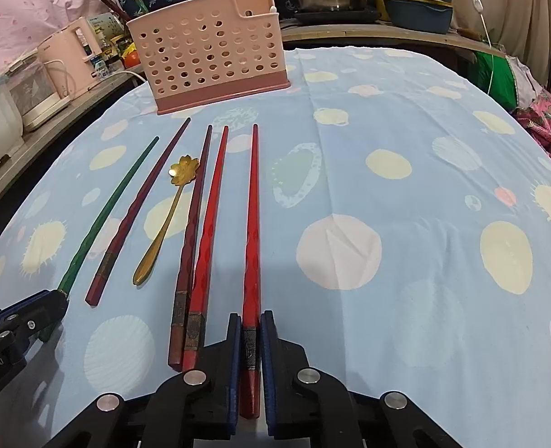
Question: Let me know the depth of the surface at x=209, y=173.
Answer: Depth: 0.215 m.

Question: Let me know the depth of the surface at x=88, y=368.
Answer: Depth: 0.112 m.

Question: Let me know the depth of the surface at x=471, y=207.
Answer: Depth: 0.151 m.

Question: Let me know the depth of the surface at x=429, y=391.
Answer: Depth: 0.087 m.

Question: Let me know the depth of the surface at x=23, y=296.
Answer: Depth: 0.156 m.

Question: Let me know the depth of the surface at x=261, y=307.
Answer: Depth: 0.128 m.

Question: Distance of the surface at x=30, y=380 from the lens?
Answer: Roughly 0.104 m.

